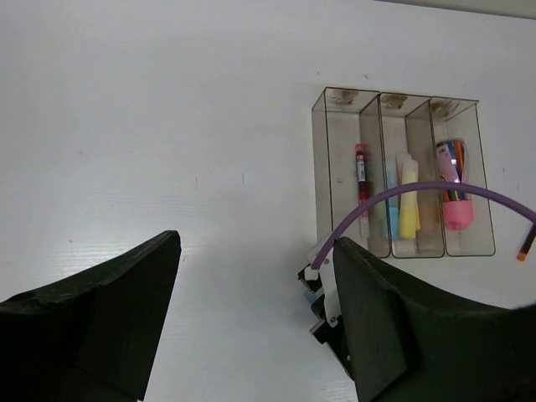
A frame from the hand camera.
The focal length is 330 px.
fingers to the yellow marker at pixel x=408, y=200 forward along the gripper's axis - 21.7 centimeters
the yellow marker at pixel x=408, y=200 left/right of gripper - right
